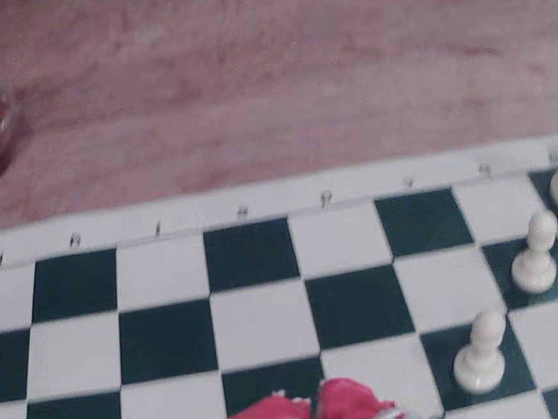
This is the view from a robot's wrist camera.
Q1. Estimate the distance between the camera and the point at 78,259.
Options: 31.9 centimetres | 51.1 centimetres
A1. 31.9 centimetres

Q2. Which of these is closer to the viewer: the point at 218,383 or the point at 339,137?
Options: the point at 218,383 | the point at 339,137
A2. the point at 218,383

Q3. What is the direct line distance between the point at 155,281 and the point at 339,137?
Options: 48.7 centimetres | 100.8 centimetres | 11.4 centimetres | 23.6 centimetres
A3. 11.4 centimetres

Q4. Work out how far the point at 491,41 is from the camera's viewpoint.
Options: 42.3 centimetres | 66.2 centimetres | 27.1 centimetres
A4. 42.3 centimetres

Q5. Estimate the camera's range to the point at 157,249.
Options: 32.0 centimetres | 69.4 centimetres
A5. 32.0 centimetres

Q6. What's the range from the camera to the point at 195,185?
Options: 58.0 centimetres | 34.9 centimetres
A6. 34.9 centimetres

